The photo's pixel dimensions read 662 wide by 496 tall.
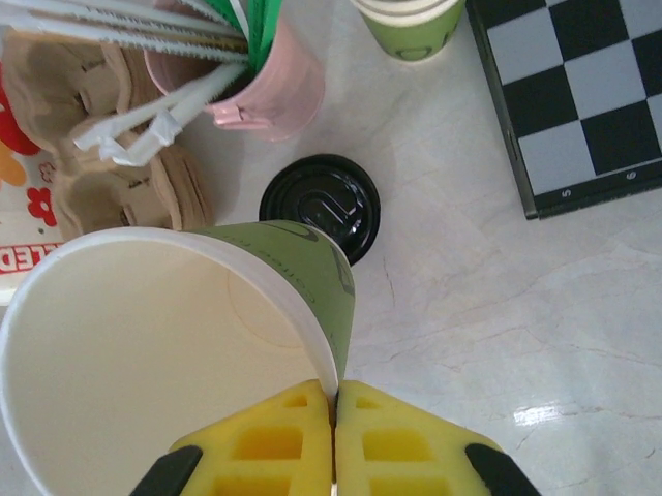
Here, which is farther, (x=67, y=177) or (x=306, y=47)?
(x=306, y=47)

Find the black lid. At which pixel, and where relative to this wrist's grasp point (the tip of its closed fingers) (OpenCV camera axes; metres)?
(322, 207), offset (-0.005, -0.068, 0.226)

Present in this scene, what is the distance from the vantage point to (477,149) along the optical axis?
1.072 ft

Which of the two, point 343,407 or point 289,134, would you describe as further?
point 289,134

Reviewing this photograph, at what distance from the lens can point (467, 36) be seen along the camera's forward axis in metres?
0.323

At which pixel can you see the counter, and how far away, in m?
[497,290], 0.330 m

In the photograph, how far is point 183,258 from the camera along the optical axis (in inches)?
5.46

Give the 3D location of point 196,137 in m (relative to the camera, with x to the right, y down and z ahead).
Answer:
(-0.125, -0.107, 0.388)

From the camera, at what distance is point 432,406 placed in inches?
13.71

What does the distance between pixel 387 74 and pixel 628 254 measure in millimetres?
236

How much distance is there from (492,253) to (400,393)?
0.470 ft

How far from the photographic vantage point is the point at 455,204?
33.4 centimetres

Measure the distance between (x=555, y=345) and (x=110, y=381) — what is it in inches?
12.59

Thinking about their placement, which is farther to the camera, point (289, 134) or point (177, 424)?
point (289, 134)

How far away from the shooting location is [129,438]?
0.125 m

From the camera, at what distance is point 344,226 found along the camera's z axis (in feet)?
1.041

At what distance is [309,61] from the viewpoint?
0.315 meters

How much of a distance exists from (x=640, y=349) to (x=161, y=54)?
0.409 meters

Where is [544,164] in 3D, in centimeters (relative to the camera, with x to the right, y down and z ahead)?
(15.1, -5.9, 27.9)
